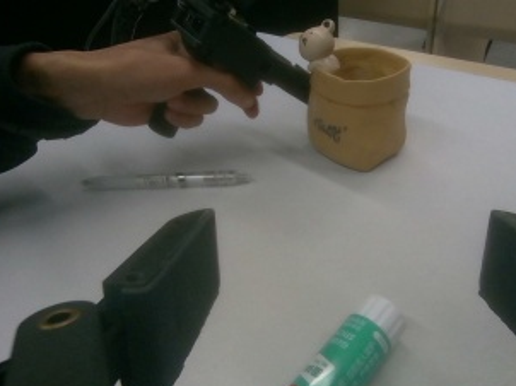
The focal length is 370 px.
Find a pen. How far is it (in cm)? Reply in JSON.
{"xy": [166, 180], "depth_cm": 30.5}
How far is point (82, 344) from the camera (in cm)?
5.4
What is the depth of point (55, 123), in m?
0.259
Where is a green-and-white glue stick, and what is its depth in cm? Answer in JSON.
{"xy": [339, 359], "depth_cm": 15.6}
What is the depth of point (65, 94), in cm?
25.0
